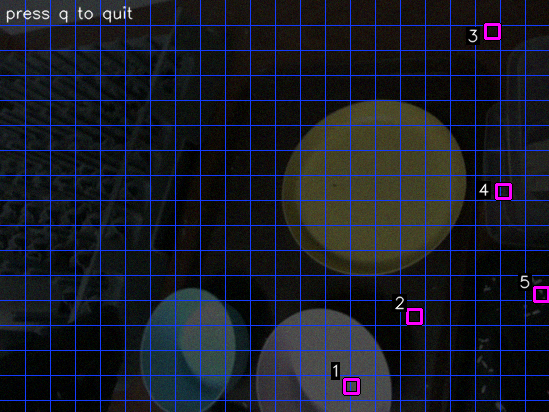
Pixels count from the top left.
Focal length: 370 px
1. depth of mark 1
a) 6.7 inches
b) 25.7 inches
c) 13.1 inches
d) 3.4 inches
c
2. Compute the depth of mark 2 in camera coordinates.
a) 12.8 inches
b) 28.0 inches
a
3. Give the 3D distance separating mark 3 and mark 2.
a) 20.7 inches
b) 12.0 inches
b
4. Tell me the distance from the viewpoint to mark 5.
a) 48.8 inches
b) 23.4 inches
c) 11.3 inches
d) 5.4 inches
c
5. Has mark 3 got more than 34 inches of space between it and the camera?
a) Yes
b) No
b
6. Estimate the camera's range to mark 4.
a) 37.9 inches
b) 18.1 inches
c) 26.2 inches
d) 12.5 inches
d
